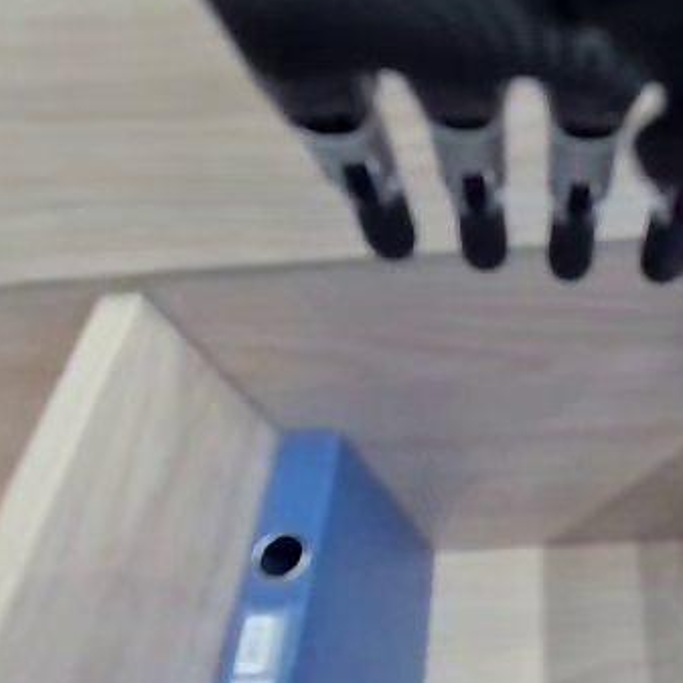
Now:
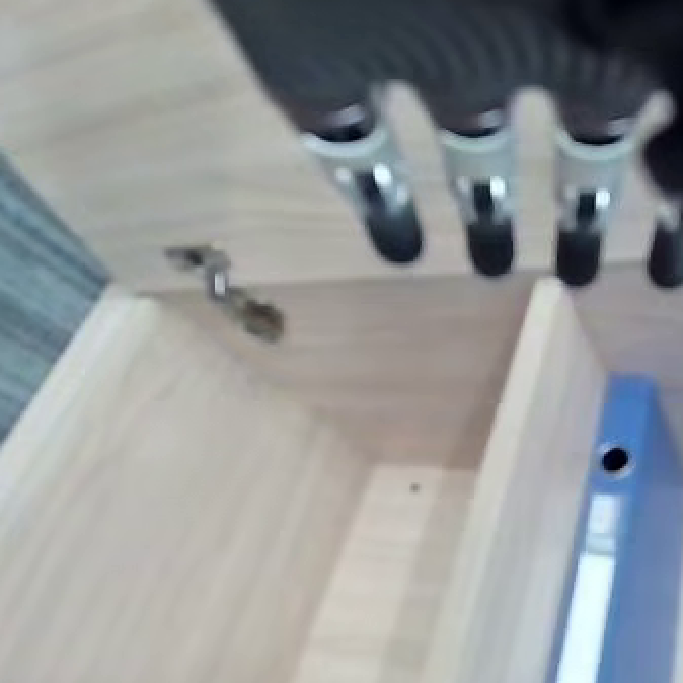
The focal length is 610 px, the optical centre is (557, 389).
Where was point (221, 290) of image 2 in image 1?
out of view
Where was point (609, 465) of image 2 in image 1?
[276, 563]
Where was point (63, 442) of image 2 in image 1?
out of view
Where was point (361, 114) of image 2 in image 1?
on the gripper
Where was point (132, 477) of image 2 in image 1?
out of view
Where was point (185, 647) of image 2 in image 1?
out of view
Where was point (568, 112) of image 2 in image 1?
on the gripper
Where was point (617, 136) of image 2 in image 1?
on the gripper
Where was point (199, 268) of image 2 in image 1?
out of view
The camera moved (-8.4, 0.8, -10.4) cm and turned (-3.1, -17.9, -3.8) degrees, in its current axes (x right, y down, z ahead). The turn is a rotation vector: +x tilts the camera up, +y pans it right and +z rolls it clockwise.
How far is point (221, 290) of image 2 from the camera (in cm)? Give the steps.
In image 1: out of view, so can't triangulate
Depth ≈ 48.2 cm
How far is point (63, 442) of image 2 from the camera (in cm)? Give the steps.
In image 1: out of view, so can't triangulate
Depth ≈ 47.7 cm
